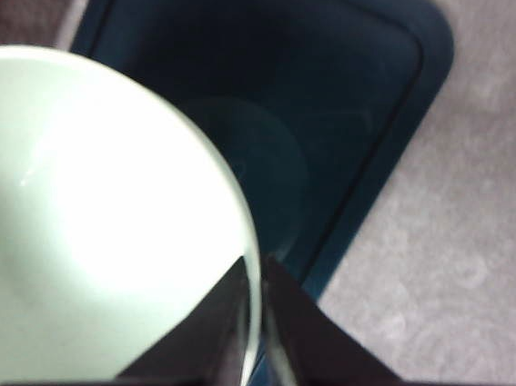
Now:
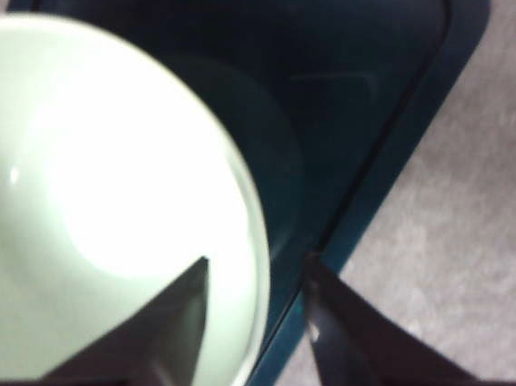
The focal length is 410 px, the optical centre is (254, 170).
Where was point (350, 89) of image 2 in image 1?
[344, 115]
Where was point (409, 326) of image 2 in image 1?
[393, 318]
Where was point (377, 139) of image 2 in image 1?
[365, 156]
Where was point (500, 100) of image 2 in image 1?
[465, 126]
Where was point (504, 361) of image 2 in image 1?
[476, 348]
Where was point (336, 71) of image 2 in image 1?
[332, 100]
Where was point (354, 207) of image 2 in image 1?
[347, 212]
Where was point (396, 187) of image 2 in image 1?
[381, 196]
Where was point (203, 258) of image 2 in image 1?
moved
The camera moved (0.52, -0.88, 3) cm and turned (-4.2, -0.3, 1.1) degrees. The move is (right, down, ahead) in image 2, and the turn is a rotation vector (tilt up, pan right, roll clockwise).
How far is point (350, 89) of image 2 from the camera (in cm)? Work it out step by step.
In image 1: (344, 115)
Lens distortion: small
Without the rotation = (344, 115) rotated by (4.2, 0.3, -1.1) degrees = (346, 82)
Disparity in y = 82 - 89 = -7 px, too small to triangulate
Depth ≈ 14.3 cm
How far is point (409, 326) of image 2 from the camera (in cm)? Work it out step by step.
In image 1: (393, 318)
Lens distortion: small
Without the rotation = (393, 318) rotated by (4.2, 0.3, -1.1) degrees = (395, 282)
Disparity in y = 282 - 326 = -44 px
Pixels from centre = 282 - 170 = 112 px
Depth = (focal length * move down - pixels from centre * move ahead) / disparity = (410 * (-0.88) - 112 * 3) / (-44) = (-360.8 - 336) / (-44) = -696.8 / (-44) = 15.8 cm
